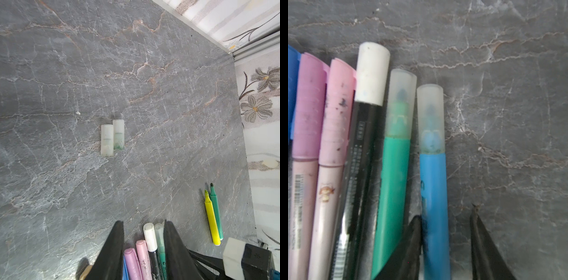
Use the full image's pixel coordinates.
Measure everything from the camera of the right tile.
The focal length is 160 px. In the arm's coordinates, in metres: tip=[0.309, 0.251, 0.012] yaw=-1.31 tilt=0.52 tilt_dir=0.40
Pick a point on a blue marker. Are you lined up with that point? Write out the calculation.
Blue marker: at (434, 194)
Going straight down, the gripper lands at: (442, 225)
Offset right in the picture ≈ -0.003 m
Offset up in the picture ≈ 0.019 m
Picture right, in the arm's axes = (cos(yaw), sin(yaw)) = (cos(-1.31), sin(-1.31)) = (0.258, -0.966)
Picture up, in the arm's axes = (-sin(yaw), cos(yaw)) = (0.966, 0.258)
Move = offset right · picture right + offset up · picture up = -0.003 · (0.258, -0.966) + 0.019 · (0.966, 0.258) = (0.018, 0.008) m
Target = tip + move = (0.309, 0.251) + (0.018, 0.008) = (0.327, 0.259) m
Length of the move = √(0.018² + 0.008²) = 0.01970 m
Lined up (within 0.02 m)? 0.01970 < 0.02, so yes
